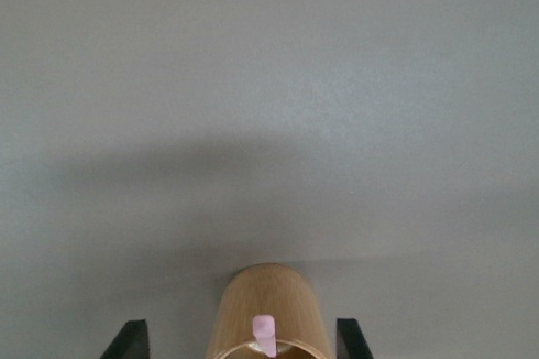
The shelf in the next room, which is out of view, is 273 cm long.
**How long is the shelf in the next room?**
The shelf in the next room is 273 cm long.

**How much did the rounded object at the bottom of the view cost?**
I can't tell from the photo what it cost.

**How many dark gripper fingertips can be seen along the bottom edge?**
Two fingertips.

**How close are the fingertips to the spot located at (264, 333), distance-wise?**
approximately 77 millimetres

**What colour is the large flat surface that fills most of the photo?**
The large flat surface is grey.

